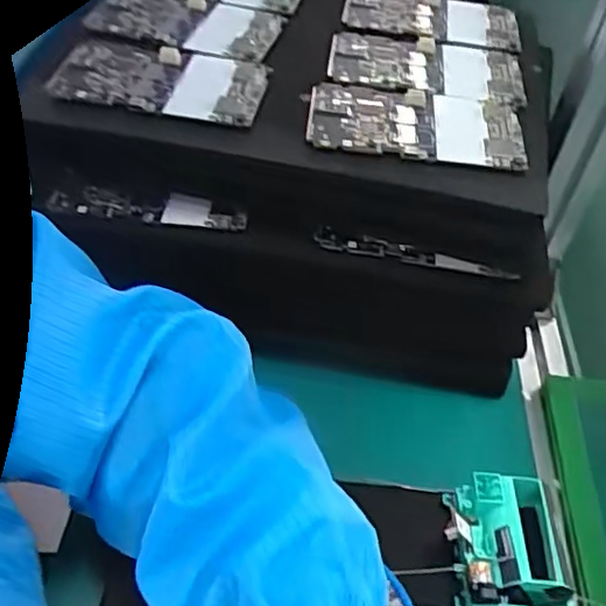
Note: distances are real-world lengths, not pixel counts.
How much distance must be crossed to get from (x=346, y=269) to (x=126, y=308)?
0.15 meters

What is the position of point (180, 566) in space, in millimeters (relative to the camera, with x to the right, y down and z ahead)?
(-52, 111, 288)

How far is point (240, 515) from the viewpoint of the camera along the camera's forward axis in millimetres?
285

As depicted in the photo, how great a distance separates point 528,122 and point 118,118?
25.7 cm

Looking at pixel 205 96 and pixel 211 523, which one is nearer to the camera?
pixel 211 523

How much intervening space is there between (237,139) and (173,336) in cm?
12.9

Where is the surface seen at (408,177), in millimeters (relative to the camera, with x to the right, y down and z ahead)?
(60, -71, 386)

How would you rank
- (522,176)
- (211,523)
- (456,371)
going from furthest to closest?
(456,371)
(522,176)
(211,523)

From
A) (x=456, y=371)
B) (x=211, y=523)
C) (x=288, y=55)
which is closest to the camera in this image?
(x=211, y=523)

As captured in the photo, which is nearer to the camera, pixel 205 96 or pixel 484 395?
pixel 205 96

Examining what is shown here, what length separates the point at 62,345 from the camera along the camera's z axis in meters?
0.31

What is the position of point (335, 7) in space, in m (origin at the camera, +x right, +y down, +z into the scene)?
(0.023, -0.212, 0.488)

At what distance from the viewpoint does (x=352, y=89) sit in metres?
0.42

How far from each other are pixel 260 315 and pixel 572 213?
26.4 centimetres

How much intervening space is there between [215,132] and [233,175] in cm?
2.7

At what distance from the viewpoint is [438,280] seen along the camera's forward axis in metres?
0.42

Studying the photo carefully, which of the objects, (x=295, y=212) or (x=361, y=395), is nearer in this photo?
(x=295, y=212)

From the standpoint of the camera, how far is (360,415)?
0.52 m

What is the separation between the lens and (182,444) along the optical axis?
11.73 inches

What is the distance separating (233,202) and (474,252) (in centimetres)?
15.1

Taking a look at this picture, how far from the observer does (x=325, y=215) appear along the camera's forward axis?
412mm

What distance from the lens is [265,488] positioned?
0.29 metres

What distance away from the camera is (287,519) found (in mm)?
284
